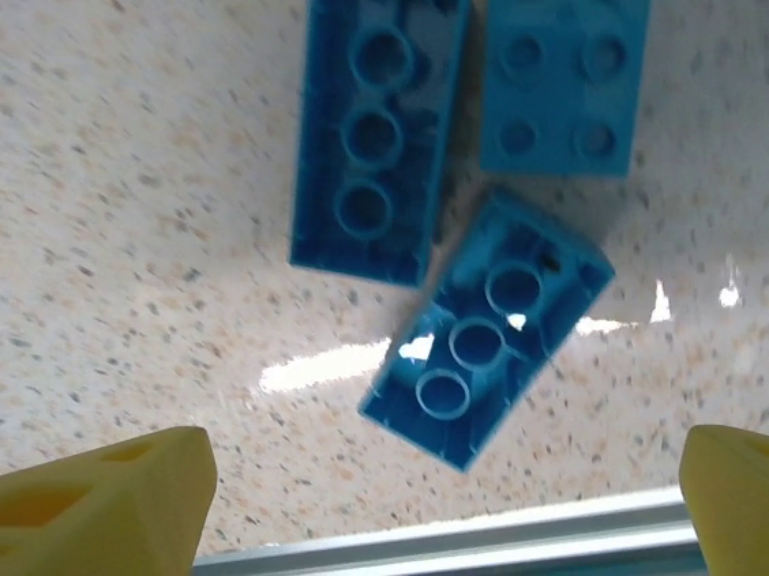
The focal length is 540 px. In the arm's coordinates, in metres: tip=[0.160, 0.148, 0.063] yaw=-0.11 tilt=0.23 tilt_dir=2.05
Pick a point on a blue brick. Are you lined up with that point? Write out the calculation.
Blue brick: at (522, 278)
Going straight down, the gripper lands at: (464, 360)
Gap right in the picture ≈ 0.013 m
Gap up in the picture ≈ 0.020 m
Picture right, in the arm's axes = (cos(yaw), sin(yaw)) = (cos(-0.11), sin(-0.11)) = (0.994, -0.110)
Picture up, in the arm's axes = (-sin(yaw), cos(yaw)) = (0.110, 0.994)
Move = gap right * picture right + gap up * picture up = 0.013 * (0.994, -0.110) + 0.020 * (0.110, 0.994) = (0.015, 0.018) m
New position = tip + move = (0.160, 0.148) + (0.015, 0.018) = (0.175, 0.166) m
Length of the move = sqrt(0.015^2 + 0.018^2) = 0.023 m
Lined up (within 0.02 m)? 0.023 >= 0.02, so no
